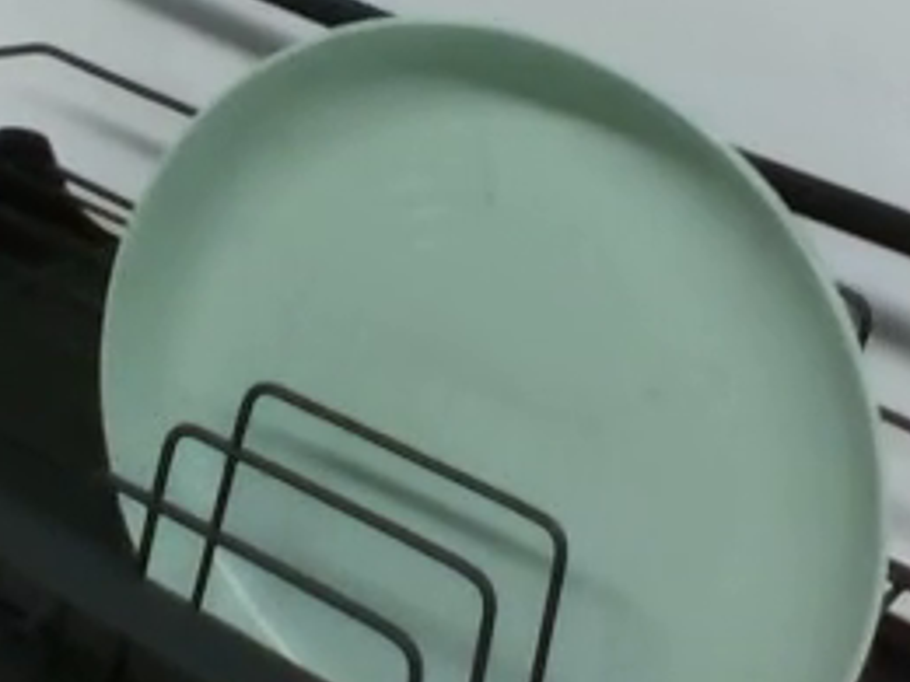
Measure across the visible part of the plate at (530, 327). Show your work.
Real span ≈ 18.5 cm
Edge pixels: (147, 191), (876, 608)
Apparent span = √((876 - 147)² + (608 - 191)²) = 840 px
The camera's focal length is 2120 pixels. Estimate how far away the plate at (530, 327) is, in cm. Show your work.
Depth = focal length · real span / apparent span = 2120 · 18.5 / 840 = 46.7 cm
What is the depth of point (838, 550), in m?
0.424
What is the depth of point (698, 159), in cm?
42.7
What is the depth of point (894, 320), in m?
0.613
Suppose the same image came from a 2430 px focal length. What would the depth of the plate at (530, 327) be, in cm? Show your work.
Depth = focal length · real span / apparent span = 2430 · 18.5 / 840 = 53.5 cm
